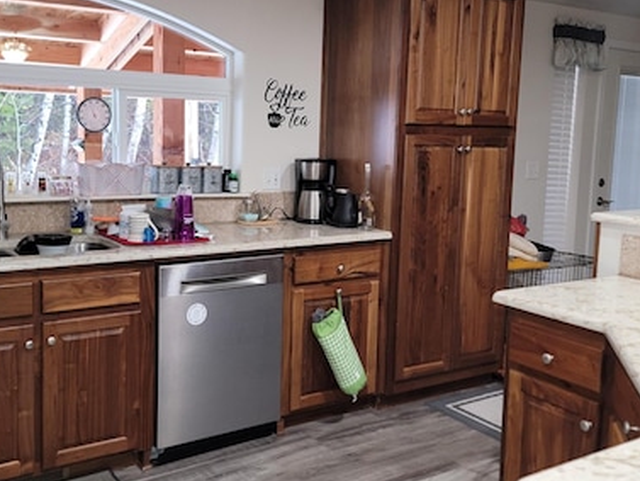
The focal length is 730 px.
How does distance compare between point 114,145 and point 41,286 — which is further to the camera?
point 114,145

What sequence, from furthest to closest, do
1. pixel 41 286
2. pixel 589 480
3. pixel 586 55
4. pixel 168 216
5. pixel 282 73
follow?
pixel 586 55 > pixel 282 73 > pixel 168 216 > pixel 41 286 > pixel 589 480

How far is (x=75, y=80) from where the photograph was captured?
133 inches

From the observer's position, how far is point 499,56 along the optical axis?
3849 mm

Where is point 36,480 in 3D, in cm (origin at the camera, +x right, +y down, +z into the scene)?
(-111, 93, 285)

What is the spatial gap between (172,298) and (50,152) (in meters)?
1.04

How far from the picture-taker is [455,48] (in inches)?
145

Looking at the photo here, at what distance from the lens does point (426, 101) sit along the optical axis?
11.9 feet

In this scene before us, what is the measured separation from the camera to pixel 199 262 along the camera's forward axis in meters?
3.01

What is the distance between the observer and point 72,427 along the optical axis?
2812 millimetres

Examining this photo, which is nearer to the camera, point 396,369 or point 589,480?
point 589,480

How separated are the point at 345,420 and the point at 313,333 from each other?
0.49 metres

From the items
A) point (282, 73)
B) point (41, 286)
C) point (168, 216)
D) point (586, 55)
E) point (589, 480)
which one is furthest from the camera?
point (586, 55)

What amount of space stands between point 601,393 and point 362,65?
7.29ft

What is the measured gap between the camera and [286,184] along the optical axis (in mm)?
3986

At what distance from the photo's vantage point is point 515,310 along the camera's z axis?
7.56 ft

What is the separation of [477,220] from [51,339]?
2.27 meters

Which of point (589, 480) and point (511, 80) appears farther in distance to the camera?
point (511, 80)

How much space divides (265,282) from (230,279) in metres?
0.18

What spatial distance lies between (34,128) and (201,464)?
1.69m

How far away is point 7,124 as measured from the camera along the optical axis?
3264mm

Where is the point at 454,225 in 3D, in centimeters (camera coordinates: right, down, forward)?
(70, -8, 384)

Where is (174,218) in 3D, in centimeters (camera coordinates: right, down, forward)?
(-64, -10, 319)
